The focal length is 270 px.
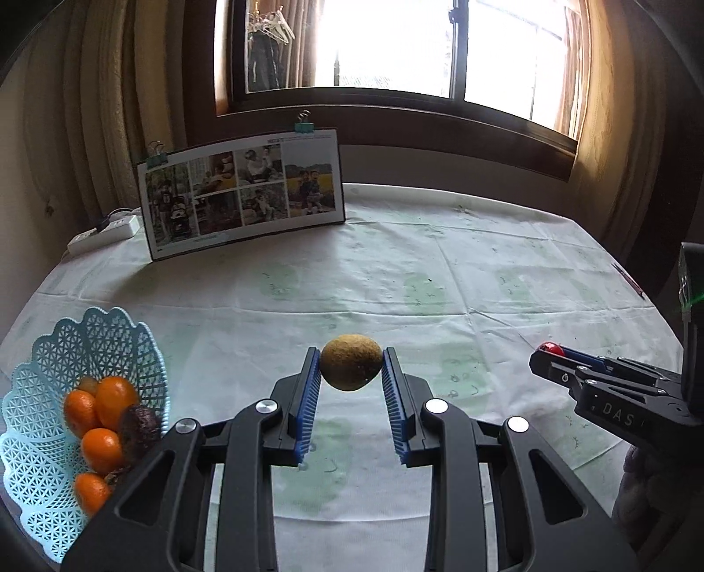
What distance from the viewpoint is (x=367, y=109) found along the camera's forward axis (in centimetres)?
61.6

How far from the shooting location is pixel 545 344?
0.164m

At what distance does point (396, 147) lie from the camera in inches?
26.40

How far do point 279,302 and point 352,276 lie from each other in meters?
0.085

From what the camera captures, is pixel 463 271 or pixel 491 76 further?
pixel 491 76

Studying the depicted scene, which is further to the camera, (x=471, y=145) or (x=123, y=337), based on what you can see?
(x=471, y=145)

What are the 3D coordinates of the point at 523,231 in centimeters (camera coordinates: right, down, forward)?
(32.3, -10.5, 41.9)

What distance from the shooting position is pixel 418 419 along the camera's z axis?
7.3 centimetres

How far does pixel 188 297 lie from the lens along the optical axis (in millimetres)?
260

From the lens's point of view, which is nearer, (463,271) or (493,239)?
(463,271)

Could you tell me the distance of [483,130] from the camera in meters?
0.625

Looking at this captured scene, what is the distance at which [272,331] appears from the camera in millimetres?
230

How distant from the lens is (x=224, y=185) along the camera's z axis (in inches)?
12.59

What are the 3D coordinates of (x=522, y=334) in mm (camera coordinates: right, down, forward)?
(176, 46, 231)

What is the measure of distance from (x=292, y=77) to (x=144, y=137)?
1.720 feet

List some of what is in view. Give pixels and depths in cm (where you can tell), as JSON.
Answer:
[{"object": "brown kiwi", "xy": [351, 361], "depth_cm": 10.9}, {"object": "light blue lattice basket", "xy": [53, 365]}, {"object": "table", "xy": [440, 273], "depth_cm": 30.6}, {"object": "photo board", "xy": [242, 194], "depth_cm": 33.4}]

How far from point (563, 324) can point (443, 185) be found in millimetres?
596

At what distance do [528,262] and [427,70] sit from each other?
76.8 centimetres
